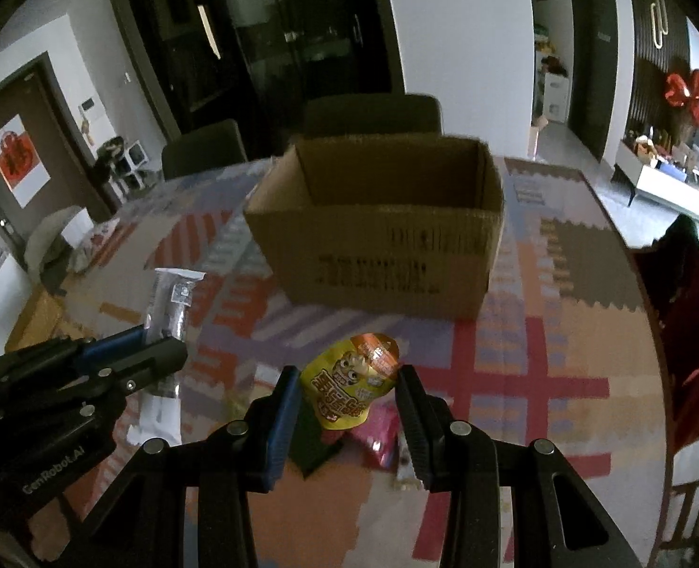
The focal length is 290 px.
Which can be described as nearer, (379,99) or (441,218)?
(441,218)

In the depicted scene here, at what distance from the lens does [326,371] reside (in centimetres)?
11.3

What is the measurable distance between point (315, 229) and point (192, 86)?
83.98 inches

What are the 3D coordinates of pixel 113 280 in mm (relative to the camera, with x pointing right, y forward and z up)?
(-563, 528, 15)

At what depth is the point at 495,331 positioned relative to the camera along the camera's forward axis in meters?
0.295

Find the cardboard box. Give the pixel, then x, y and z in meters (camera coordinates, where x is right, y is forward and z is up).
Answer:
(382, 248), at (0.029, 0.250, 0.030)

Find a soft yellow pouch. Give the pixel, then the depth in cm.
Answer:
[351, 386], 11.1 cm

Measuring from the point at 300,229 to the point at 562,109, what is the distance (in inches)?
144.90

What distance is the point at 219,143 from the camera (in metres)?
0.800

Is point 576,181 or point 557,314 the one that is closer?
point 557,314

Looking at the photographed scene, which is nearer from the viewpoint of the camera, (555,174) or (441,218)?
(441,218)

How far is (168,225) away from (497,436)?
765 millimetres

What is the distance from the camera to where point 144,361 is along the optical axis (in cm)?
10.6

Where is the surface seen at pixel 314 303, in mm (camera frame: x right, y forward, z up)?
(-44, 359, -24)

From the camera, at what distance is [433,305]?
299mm

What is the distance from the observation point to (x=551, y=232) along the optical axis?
0.372 meters

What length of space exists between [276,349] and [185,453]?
0.901ft

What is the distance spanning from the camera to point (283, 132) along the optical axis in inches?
61.46

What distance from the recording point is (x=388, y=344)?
119mm
